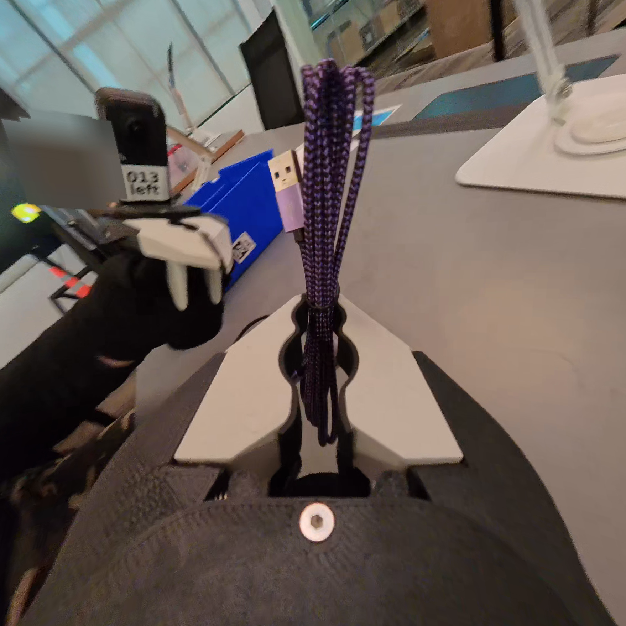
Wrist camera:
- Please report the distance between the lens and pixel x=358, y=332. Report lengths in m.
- ~0.104 m
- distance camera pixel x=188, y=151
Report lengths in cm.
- ~185.3 cm
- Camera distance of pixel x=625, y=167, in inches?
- ~8.5 in
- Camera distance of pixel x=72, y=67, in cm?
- ~374.1 cm
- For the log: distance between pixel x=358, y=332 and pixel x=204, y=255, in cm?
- ~11.0 cm
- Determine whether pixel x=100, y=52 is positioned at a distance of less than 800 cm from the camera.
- yes
